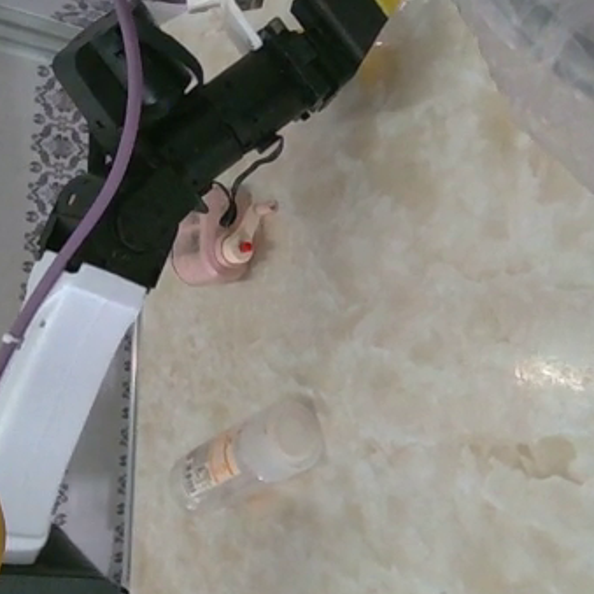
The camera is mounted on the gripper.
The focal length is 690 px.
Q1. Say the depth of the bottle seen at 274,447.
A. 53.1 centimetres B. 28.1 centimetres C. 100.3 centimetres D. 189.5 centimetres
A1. A. 53.1 centimetres

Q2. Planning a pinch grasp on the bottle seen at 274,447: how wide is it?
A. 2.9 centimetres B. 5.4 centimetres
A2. B. 5.4 centimetres

